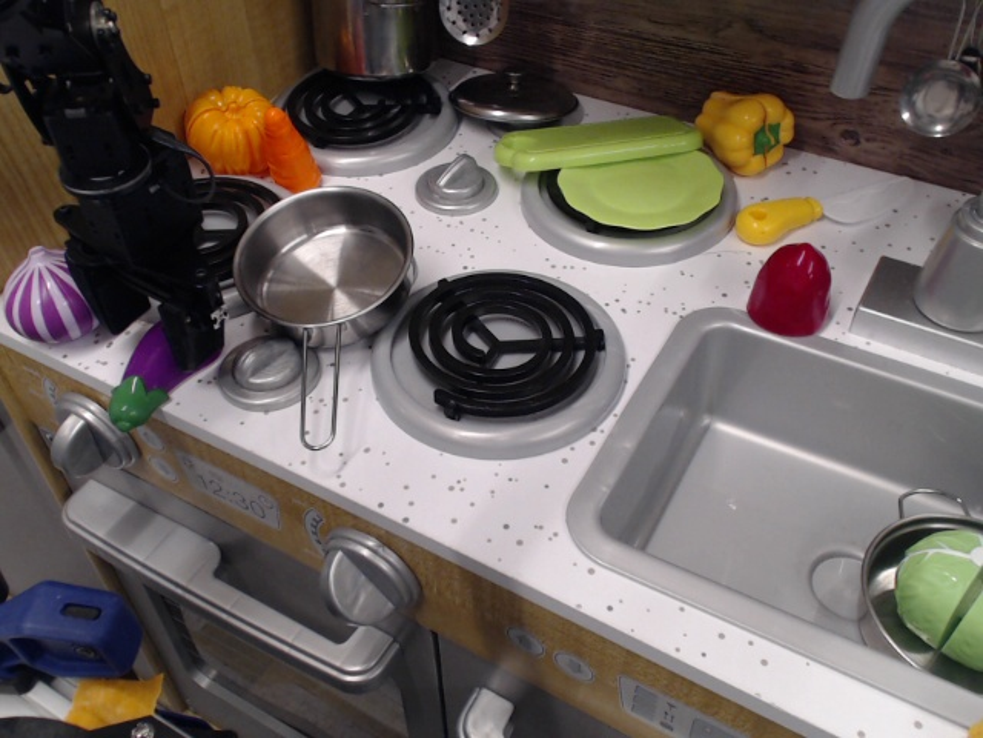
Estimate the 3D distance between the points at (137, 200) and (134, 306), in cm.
9.8
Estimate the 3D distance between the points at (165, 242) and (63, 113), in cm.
8.1
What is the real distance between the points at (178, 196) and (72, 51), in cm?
10.4
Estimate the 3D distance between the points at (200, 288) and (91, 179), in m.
0.065
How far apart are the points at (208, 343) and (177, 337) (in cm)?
2.6
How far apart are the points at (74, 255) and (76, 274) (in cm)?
1.1
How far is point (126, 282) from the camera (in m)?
0.470
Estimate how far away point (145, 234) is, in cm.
43.7
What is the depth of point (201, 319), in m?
0.451
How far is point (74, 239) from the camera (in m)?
0.470
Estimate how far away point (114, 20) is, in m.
0.377
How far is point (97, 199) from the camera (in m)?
0.407
